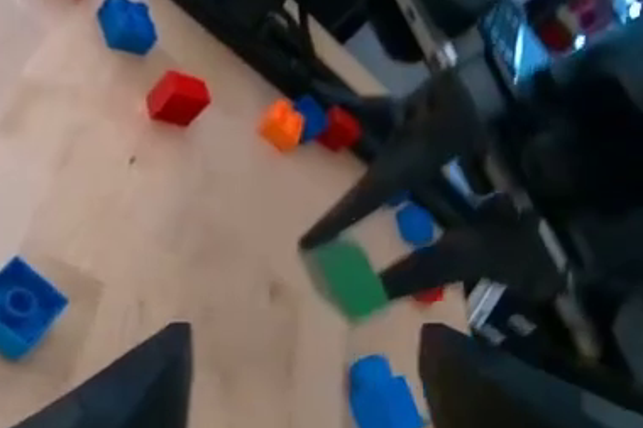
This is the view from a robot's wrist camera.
[request] Determine whether the small blue cube at (308, 107) is within 21 cm of the end-effector fingertips. Return a boolean.
[reply] false
[request] From the wrist camera view, how far is the green block at (346, 281) from the fingertips?
[reply] Something like 10.3 cm.
[request] My fingers vs the smooth blue plastic block at (12, 312): how far apart, left to right?
[reply] Just about 11.5 cm to the left.
[request] Determine if the end effector, advanced 30 cm along its pointing direction, would still be short of the smooth blue plastic block at (12, 312). Return a boolean.
[reply] false
